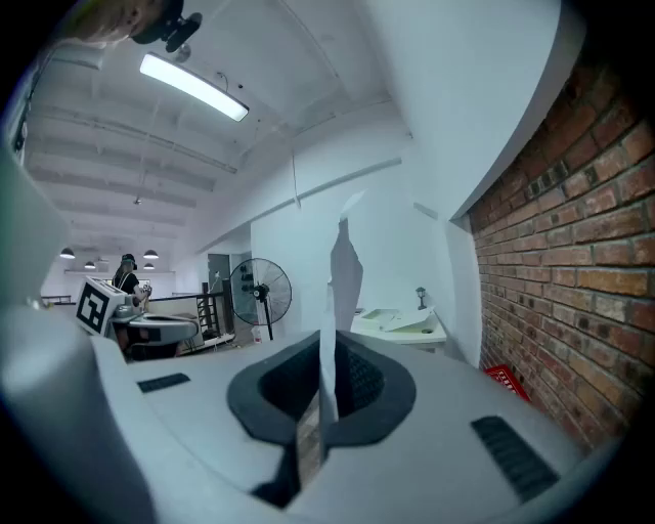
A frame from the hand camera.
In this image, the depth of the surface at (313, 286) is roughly 1.71 m.
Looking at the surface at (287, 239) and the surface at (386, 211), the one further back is the surface at (287, 239).
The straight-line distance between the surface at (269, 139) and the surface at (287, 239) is 1.75 m.
